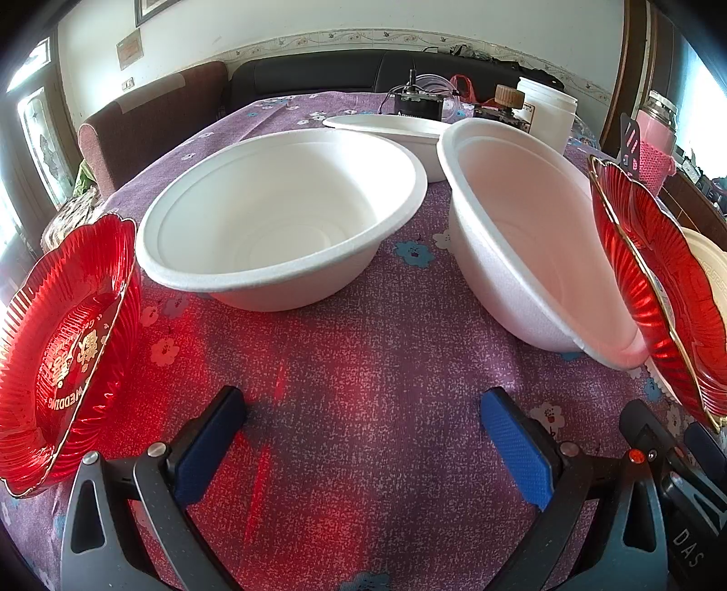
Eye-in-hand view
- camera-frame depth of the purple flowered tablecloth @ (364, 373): 0.118 metres
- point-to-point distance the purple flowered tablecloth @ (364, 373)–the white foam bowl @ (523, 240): 0.132 metres
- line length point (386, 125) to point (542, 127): 0.195 metres
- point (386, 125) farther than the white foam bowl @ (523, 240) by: 0.068 metres
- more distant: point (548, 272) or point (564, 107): point (564, 107)
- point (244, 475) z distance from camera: 0.090 metres
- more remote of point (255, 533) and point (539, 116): point (539, 116)
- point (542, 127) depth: 0.230 metres
